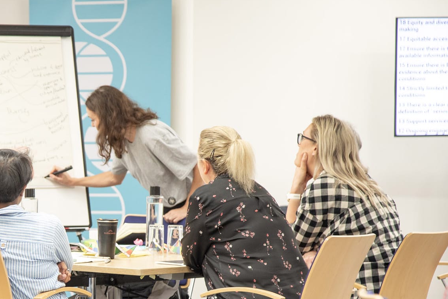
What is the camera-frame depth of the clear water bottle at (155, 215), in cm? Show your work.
Edges: (154, 186), (154, 251)
True size across the view ≈ 31.7 cm
Apparent size = 251 − 186 = 65 px
Focal length ≈ 1460 px
Depth = focal length × true size ÷ apparent size = 1460 × 31.7 ÷ 65 = 712.0 cm
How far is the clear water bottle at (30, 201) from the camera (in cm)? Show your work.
Edges: (29, 188), (29, 211)
True size across the view ≈ 11.5 cm
Apparent size = 211 − 188 = 23 px
Depth = focal length × true size ÷ apparent size = 1460 × 11.5 ÷ 23 = 730.0 cm
